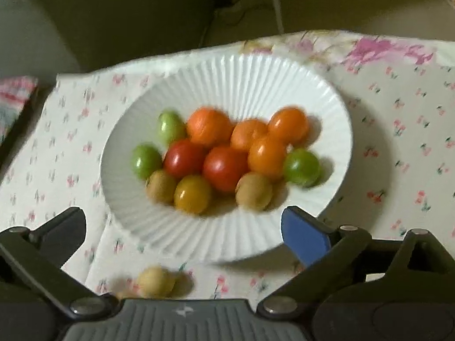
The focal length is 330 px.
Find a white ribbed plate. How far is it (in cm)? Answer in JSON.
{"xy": [243, 84], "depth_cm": 31.7}
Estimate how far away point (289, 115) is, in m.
0.244
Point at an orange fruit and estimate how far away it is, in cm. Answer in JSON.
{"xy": [289, 126], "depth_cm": 24.1}
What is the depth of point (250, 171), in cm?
24.3
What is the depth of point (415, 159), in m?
0.234
